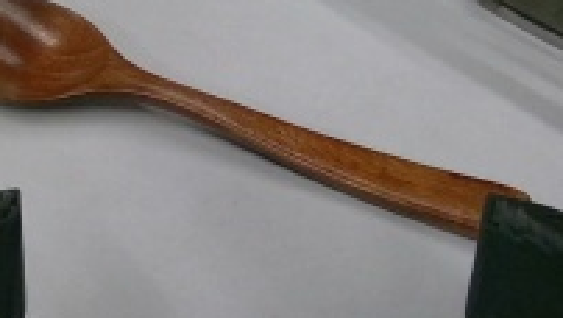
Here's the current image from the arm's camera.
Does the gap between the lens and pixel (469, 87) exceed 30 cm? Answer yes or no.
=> No
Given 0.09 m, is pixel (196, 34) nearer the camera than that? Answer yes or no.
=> No
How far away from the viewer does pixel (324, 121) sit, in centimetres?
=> 17.8 cm
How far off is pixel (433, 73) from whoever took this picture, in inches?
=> 7.6 in
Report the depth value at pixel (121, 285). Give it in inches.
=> 5.5 in
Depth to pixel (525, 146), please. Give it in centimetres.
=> 17.7 cm
